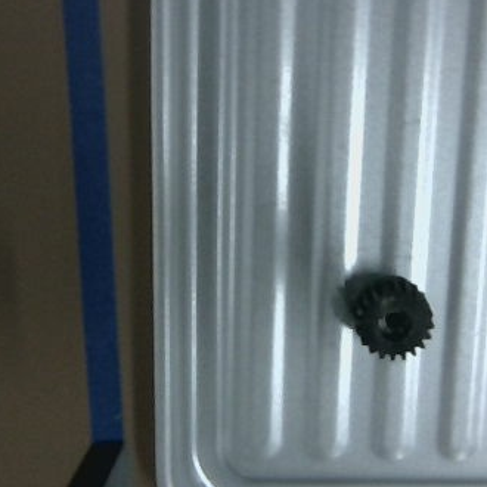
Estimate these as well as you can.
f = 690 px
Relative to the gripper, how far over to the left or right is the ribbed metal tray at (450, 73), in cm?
3.5 cm right
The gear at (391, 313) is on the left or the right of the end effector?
right
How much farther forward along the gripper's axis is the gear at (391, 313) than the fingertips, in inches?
1.5 in
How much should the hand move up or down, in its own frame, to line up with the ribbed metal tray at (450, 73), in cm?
9.1 cm up
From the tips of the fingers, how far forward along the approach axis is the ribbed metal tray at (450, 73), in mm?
39 mm
